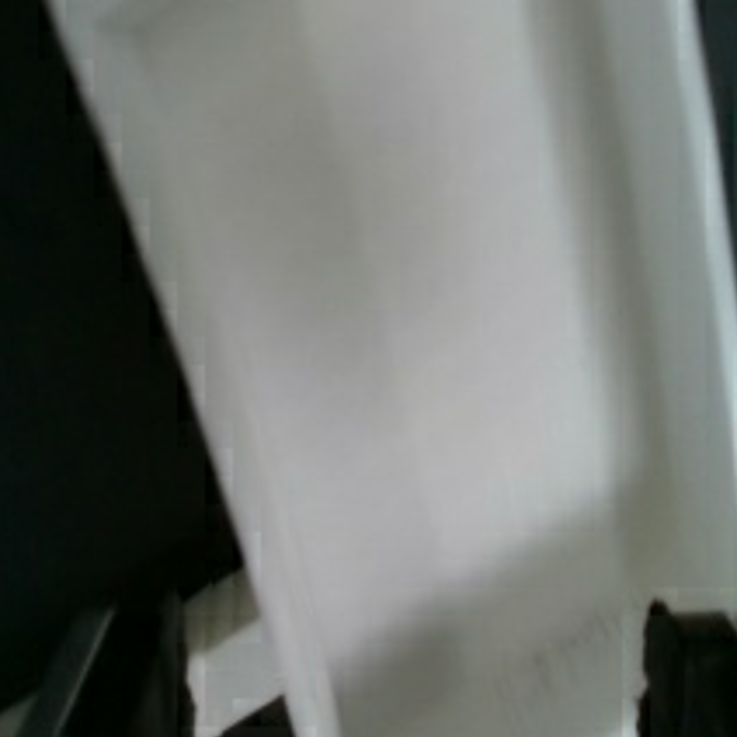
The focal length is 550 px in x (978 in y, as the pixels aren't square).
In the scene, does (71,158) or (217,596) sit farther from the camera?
(217,596)

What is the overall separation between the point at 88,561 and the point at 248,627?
65 millimetres

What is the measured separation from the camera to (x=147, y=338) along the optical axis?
0.205 m

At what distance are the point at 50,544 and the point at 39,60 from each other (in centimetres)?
10.0

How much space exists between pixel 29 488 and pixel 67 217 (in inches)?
2.40

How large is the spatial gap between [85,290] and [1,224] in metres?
0.029

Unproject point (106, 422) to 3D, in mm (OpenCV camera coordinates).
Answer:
(-98, 11, 209)

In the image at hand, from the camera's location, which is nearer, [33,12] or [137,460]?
[33,12]

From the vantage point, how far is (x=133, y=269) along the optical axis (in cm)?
20.1

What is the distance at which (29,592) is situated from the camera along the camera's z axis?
215mm

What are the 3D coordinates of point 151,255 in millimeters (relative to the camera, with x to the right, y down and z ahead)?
(-79, -23, 201)

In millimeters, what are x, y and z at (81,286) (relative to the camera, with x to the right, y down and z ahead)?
(-103, -17, 200)

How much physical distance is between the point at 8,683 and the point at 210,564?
0.082m

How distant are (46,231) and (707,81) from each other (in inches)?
9.87

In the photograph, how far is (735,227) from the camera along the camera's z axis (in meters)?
0.228

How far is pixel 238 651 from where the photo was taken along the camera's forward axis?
8.21 inches

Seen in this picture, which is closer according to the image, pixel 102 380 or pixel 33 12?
pixel 33 12

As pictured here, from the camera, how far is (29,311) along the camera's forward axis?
20.0cm

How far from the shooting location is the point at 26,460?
20.8 cm

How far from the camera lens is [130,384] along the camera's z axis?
207mm

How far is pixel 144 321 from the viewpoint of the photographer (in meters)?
0.204
